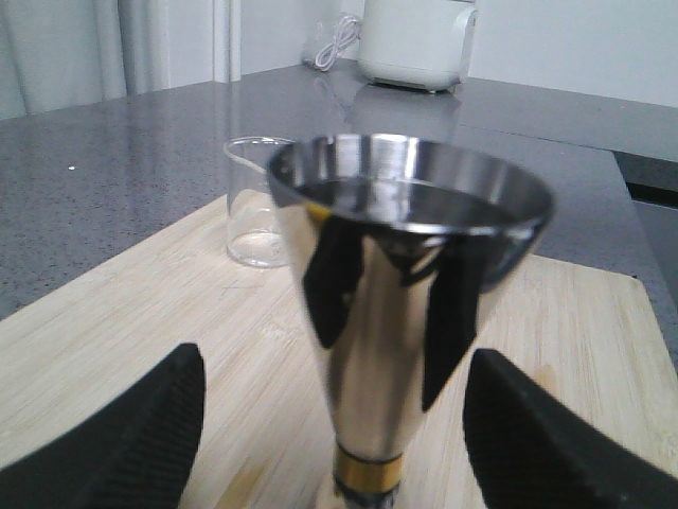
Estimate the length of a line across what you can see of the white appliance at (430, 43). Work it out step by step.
True size ≈ 20.6 cm
Endpoints: (361, 34), (470, 49)
Size in the image = √((470 − 361)² + (49 − 34)²) = 110 px
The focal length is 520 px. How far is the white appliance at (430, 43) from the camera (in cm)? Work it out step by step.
Distance from the camera = focal length × true size ÷ size in the image = 520 × 20.6 ÷ 110 = 97.4 cm
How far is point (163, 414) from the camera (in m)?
0.088
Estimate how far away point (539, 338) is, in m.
0.251
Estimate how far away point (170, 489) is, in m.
0.093
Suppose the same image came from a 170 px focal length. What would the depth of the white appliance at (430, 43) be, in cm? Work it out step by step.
Distance from the camera = focal length × true size ÷ size in the image = 170 × 20.6 ÷ 110 = 31.8 cm
